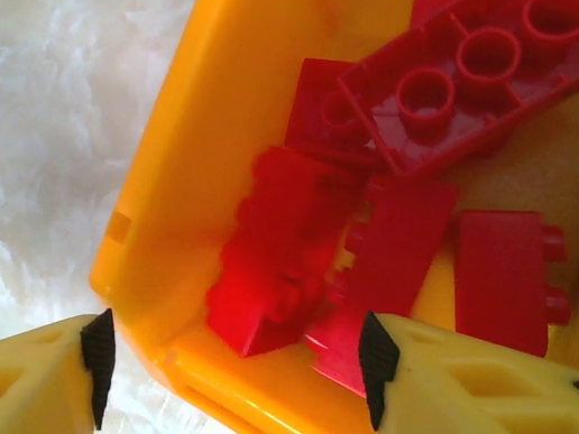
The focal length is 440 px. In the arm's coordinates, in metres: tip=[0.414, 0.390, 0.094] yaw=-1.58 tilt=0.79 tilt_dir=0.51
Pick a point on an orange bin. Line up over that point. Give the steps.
Orange bin: at (163, 171)
Going straight down, the gripper lands at: (310, 312)
Error right in the picture ≈ -0.021 m
Error up in the picture ≈ 0.039 m
Picture right, in the arm's axes = (cos(yaw), sin(yaw)) = (cos(-1.58), sin(-1.58)) = (-0.009, -1.000)
Picture up, in the arm's axes = (-sin(yaw), cos(yaw)) = (1.000, -0.009)
Move = error right × picture right + error up × picture up = -0.021 × (-0.009, -1.000) + 0.039 × (1.000, -0.009) = (0.039, 0.021) m
Target = tip + move = (0.414, 0.390) + (0.039, 0.021) = (0.453, 0.411) m
Length of the move = √(0.039² + 0.021²) = 0.044 m
Lined up before moving (within 0.02 m)? 0.044 ≥ 0.02, so no
